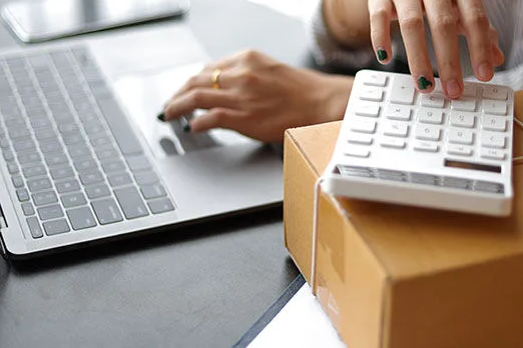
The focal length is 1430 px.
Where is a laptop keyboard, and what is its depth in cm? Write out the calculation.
Position in the image: (67, 143)
Edges: (7, 57), (123, 221)
Size in pixels = √((123 - 7)² + (221 - 57)²) = 201 px
True size ≈ 18.9 cm
Distance from the camera = focal length × true size / size in pixels = 1430 × 18.9 / 201 = 134.5 cm
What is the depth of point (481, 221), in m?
1.037
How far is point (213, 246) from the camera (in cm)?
121.6
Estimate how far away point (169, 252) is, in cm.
120.3
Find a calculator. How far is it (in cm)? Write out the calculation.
Position in the image: (425, 146)
Edges: (339, 138), (511, 154)
Size in pixels = √((511 - 339)² + (154 - 138)²) = 173 px
True size ≈ 13.2 cm
Distance from the camera = focal length × true size / size in pixels = 1430 × 13.2 / 173 = 109.1 cm
